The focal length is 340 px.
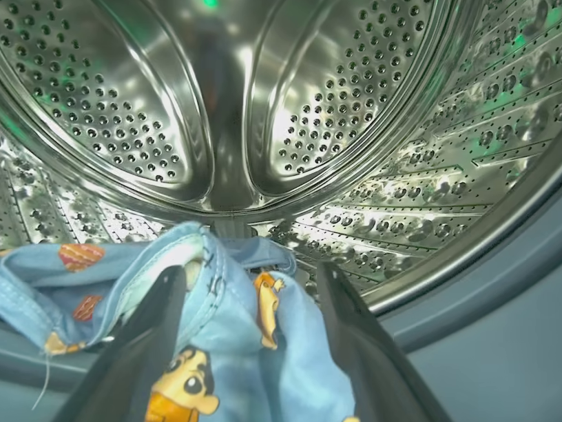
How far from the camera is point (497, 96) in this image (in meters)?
0.29

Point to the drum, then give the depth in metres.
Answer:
(97, 77), 0.353 metres

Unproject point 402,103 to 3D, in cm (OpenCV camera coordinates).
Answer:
(13.8, -12.2, 39.6)

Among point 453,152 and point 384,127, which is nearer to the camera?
point 453,152

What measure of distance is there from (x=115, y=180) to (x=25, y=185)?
10.4cm

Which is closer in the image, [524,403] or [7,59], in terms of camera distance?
[524,403]

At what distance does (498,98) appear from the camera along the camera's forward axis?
29.3cm

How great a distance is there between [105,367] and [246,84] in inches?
12.75

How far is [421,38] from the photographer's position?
0.36 m

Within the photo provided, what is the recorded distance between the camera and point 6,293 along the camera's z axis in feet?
0.45

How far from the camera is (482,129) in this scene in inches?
11.97

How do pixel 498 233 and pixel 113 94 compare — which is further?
pixel 113 94

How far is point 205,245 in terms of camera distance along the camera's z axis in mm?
137

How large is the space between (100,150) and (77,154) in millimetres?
26

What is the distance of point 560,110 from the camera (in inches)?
9.46

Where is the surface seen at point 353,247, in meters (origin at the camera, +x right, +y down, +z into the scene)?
(0.074, 0.038, 0.358)

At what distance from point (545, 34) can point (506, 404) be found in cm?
26.7

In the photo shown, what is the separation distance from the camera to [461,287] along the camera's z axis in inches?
6.18
